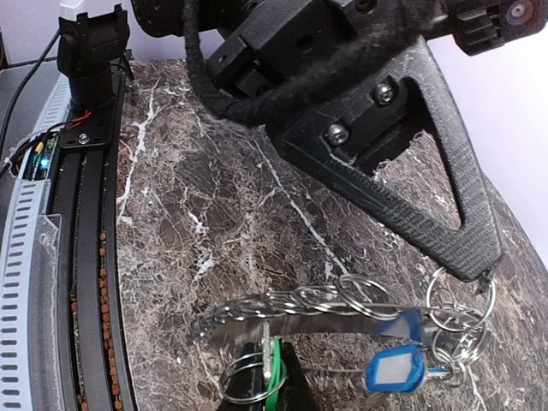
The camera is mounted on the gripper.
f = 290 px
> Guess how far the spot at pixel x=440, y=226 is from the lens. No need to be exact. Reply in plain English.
Looking through the camera, the spot at pixel x=440, y=226 is about 0.08m away.
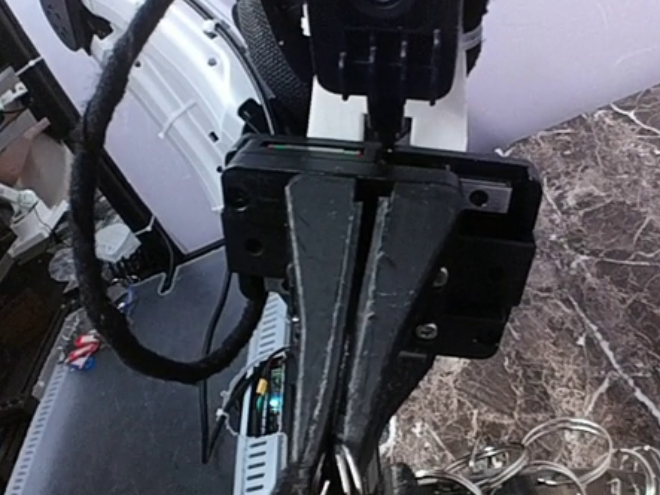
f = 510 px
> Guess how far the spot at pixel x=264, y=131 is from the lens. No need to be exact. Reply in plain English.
Looking through the camera, the spot at pixel x=264, y=131 is about 0.28m away.
